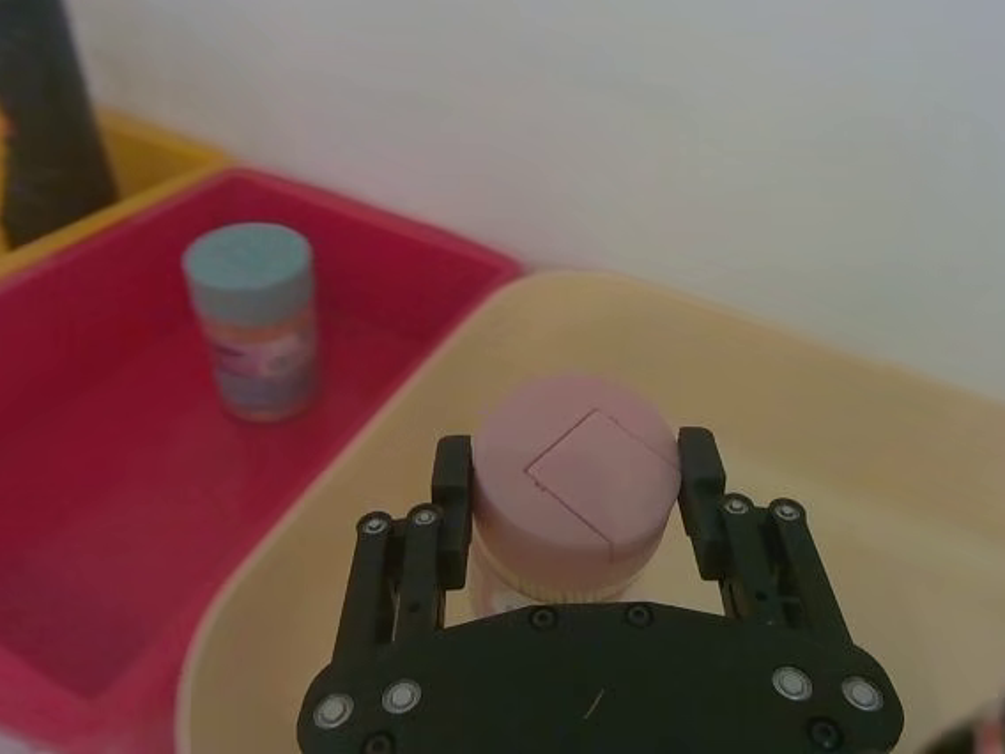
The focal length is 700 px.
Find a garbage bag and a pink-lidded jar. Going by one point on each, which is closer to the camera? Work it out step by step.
Garbage bag: at (39, 100), depth ≈ 31.3 cm
Pink-lidded jar: at (572, 473), depth ≈ 16.2 cm
Compare the depths: 16.2 < 31.3
Closer: pink-lidded jar
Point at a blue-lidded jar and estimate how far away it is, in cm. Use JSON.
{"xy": [252, 319], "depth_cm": 27.5}
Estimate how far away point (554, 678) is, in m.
0.10
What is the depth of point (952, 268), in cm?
26.0
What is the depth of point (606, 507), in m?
0.16
